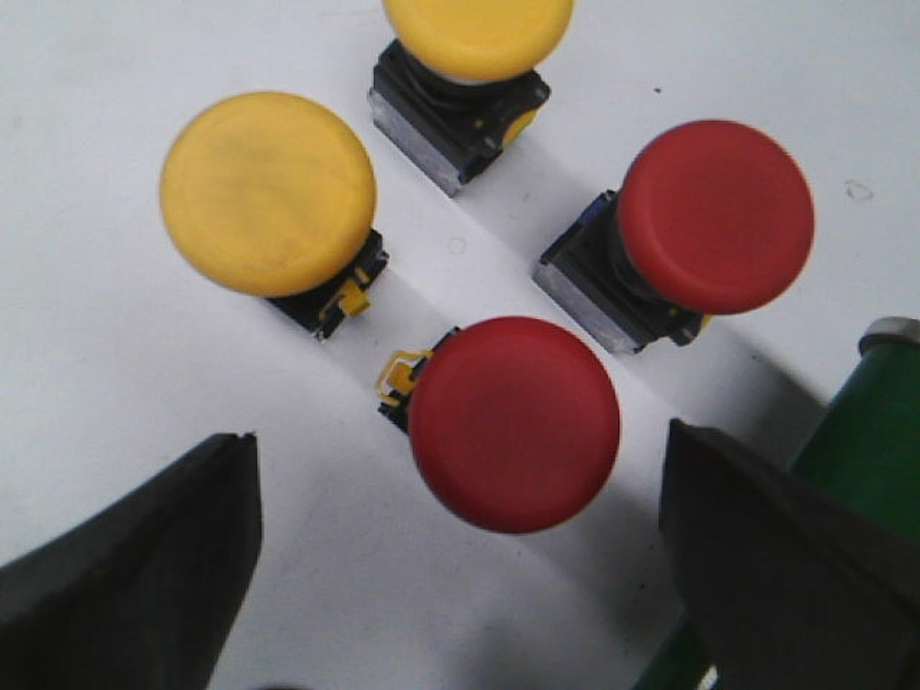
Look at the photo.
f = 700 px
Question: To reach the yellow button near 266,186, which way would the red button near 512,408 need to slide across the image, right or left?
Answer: left

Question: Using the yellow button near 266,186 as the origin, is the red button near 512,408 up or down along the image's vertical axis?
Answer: down

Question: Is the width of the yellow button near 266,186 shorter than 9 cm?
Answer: yes

